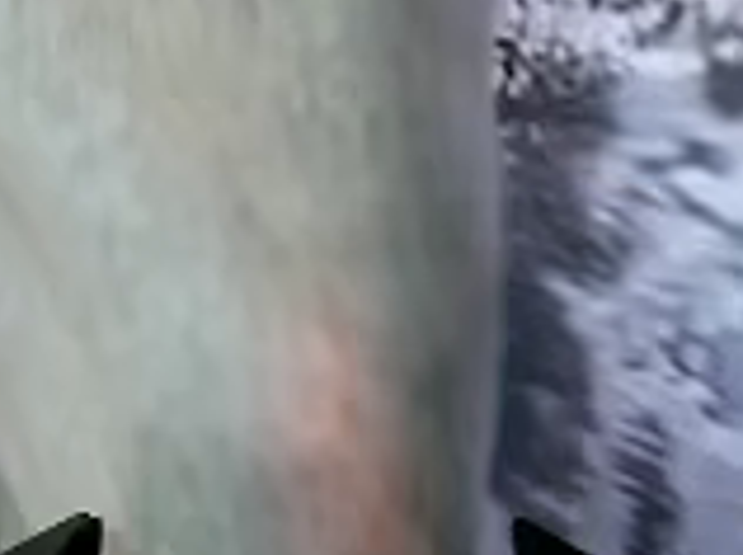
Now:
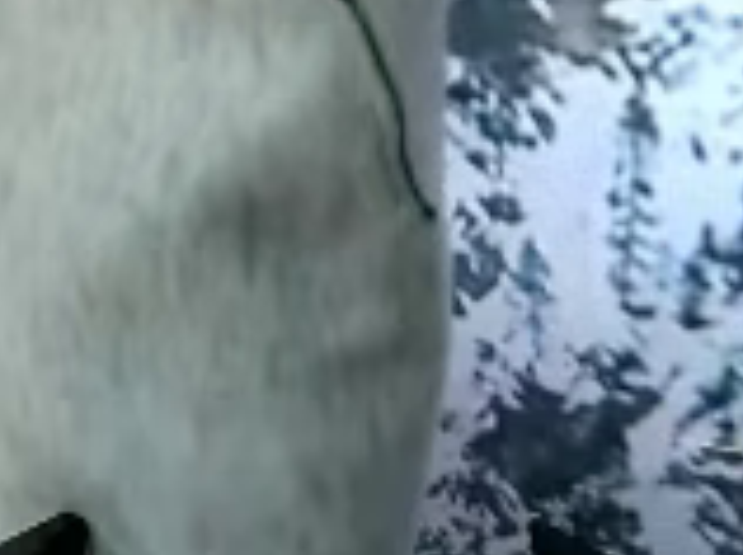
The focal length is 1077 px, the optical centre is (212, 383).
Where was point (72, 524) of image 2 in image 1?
on the gripper
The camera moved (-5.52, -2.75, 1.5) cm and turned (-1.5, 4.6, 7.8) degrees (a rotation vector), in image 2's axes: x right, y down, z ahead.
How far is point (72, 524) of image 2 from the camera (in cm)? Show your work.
In image 1: it moves with the camera, so can't triangulate
Depth ≈ 16.6 cm
